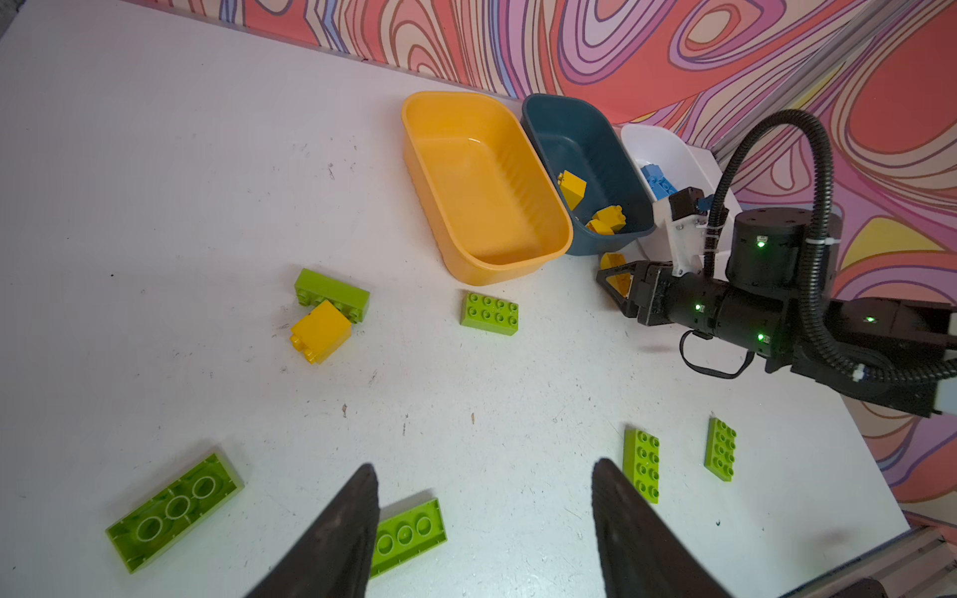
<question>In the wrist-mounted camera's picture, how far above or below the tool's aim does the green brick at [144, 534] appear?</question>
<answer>14.2 centimeters down</answer>
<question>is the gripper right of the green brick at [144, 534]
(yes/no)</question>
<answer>yes</answer>
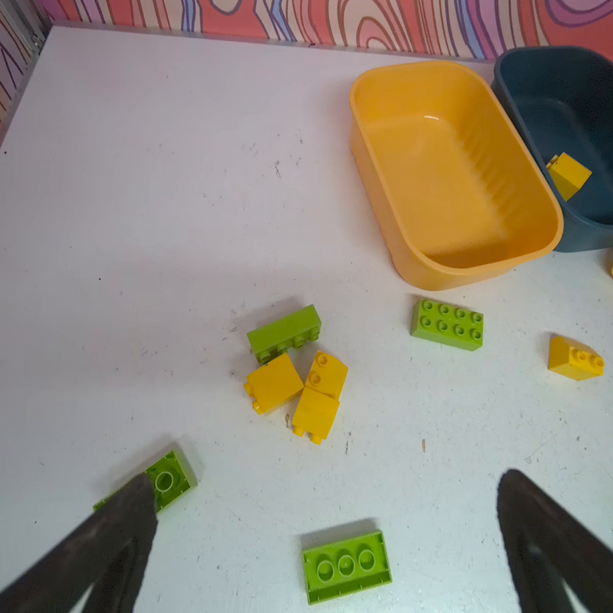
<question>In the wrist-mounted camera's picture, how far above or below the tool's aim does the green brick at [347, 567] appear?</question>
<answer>19.9 centimeters down</answer>
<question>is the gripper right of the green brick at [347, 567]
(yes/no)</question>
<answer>no</answer>
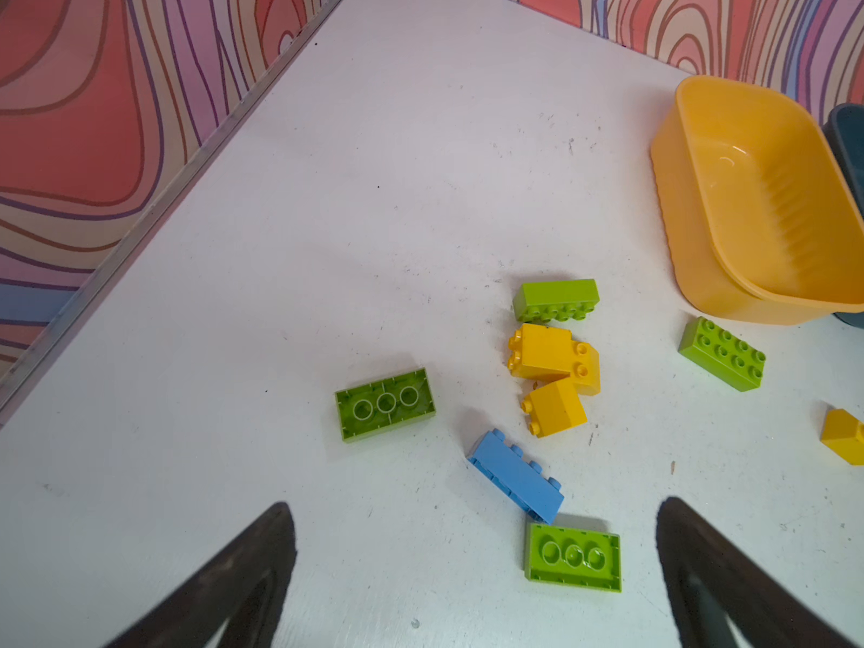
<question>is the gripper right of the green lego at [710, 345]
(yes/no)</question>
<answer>no</answer>
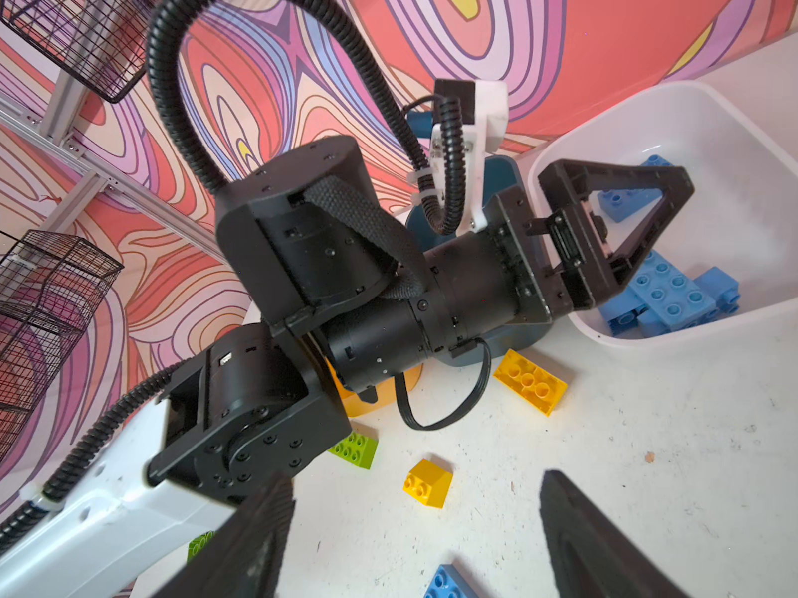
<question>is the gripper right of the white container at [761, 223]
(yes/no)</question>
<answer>no</answer>
